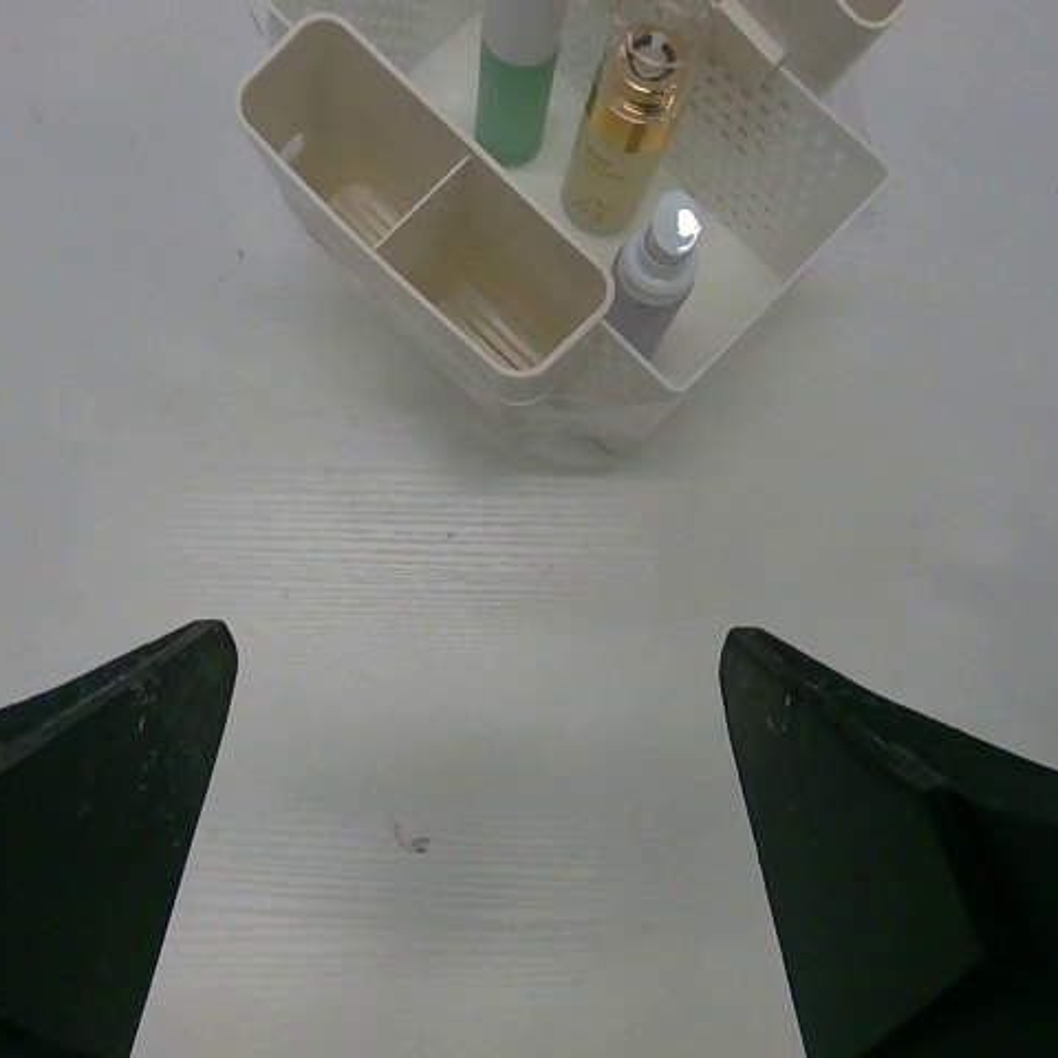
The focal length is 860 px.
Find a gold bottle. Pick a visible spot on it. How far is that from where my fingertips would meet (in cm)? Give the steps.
Where the fingertips would meet: pixel (477, 641), depth ≈ 14.9 cm
Gold bottle: pixel (646, 34), depth ≈ 30.1 cm
Ahead = object depth - fingertip depth = 30.1 - 14.9 = 15.2 cm
Right of the fingertips ≈ 5.4 cm
Down from the fingertips ≈ -19.7 cm
Straight-line distance = sqrt(ahead^2 + right^2 + down^2) = sqrt(15.2^2 + 5.4^2 + (-19.7)^2) = 25.5 cm
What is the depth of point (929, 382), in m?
0.401
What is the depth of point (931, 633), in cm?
38.5
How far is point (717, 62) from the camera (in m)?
0.324
